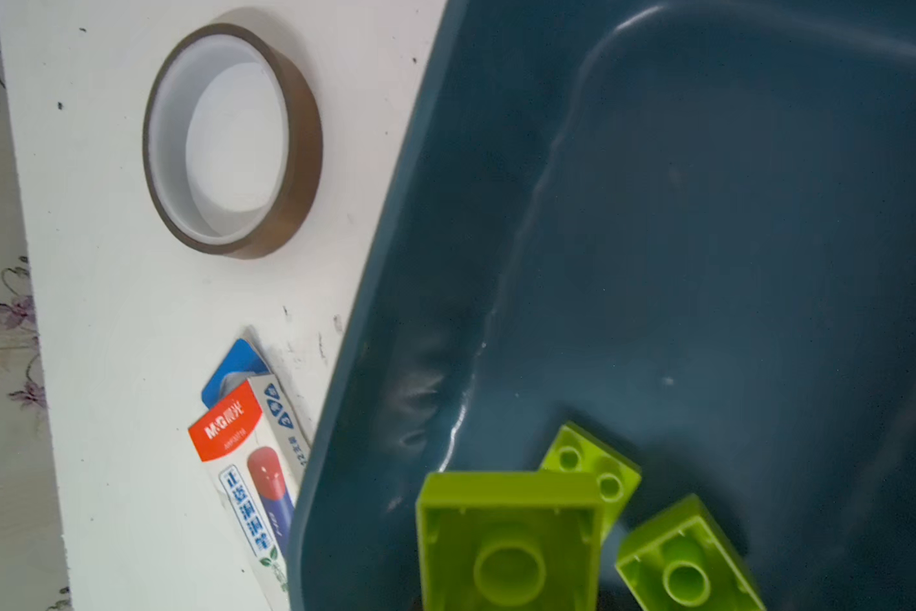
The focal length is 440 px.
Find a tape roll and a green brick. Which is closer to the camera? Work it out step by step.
Tape roll: at (249, 232), depth ≈ 19.3 cm
Green brick: at (680, 563), depth ≈ 13.4 cm
Depths: 13.4 < 19.3
Closer: green brick
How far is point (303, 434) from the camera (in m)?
0.21
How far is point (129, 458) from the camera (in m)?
0.25
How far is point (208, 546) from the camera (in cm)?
23.7
